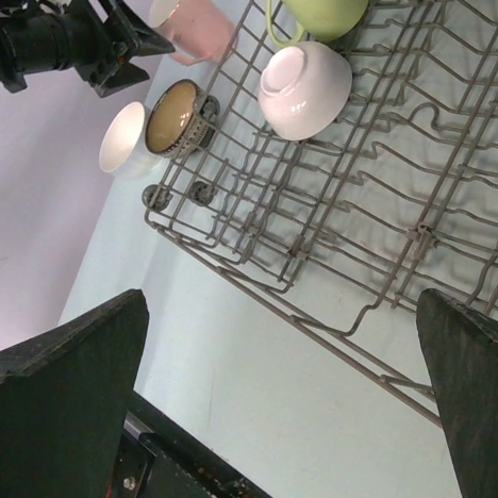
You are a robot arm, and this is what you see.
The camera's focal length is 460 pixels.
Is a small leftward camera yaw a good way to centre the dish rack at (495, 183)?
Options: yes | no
no
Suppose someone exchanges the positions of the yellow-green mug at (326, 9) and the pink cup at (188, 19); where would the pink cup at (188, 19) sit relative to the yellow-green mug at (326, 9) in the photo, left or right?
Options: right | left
right
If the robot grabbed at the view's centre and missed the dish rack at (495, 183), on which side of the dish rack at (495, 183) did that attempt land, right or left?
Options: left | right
left
